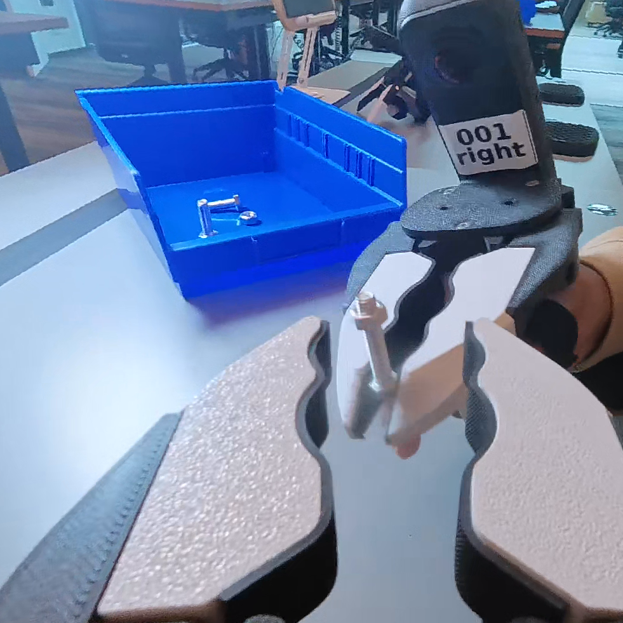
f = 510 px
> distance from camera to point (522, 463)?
I'd say 7.7 cm.
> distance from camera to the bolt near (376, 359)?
I'd say 14.8 cm.
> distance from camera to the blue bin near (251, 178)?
I'd say 66.5 cm.
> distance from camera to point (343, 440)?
I'd say 29.0 cm.
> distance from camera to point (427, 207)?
I'd say 23.8 cm.
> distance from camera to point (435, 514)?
I'd say 24.2 cm.
